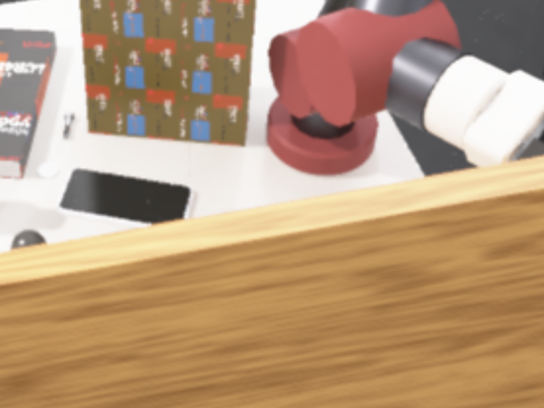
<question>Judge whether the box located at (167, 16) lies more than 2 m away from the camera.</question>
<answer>no</answer>
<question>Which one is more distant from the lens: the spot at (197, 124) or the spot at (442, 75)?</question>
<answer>the spot at (197, 124)</answer>
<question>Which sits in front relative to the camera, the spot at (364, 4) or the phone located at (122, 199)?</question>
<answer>the spot at (364, 4)</answer>
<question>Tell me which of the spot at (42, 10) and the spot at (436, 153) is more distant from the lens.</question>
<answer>the spot at (436, 153)</answer>
